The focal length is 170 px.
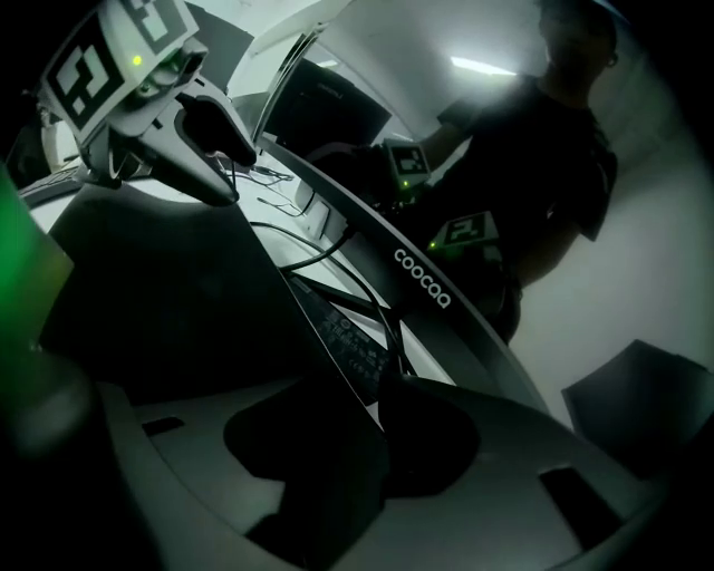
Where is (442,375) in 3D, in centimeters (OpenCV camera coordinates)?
(11.4, 11.5, 19.5)

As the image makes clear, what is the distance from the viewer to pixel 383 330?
0.192 metres

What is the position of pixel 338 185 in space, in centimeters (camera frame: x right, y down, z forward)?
(-1.3, -8.0, 11.8)

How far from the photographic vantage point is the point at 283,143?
0.154 meters

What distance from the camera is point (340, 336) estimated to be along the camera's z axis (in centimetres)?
13.9

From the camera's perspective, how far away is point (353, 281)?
0.240 meters

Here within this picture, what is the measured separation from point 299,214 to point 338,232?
0.385ft

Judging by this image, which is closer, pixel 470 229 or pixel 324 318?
pixel 470 229

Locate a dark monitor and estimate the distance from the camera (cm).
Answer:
(424, 280), 9.3 cm

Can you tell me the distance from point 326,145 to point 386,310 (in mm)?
177

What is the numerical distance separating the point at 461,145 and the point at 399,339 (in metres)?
0.166

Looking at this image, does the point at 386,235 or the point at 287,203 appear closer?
the point at 386,235

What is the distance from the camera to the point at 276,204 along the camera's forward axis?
313 mm

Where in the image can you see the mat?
[169, 291]

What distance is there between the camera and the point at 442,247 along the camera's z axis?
86mm

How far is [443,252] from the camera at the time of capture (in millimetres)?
86

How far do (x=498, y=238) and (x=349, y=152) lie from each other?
118mm

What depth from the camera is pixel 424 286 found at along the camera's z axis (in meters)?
0.093

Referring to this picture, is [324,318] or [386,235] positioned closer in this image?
[386,235]
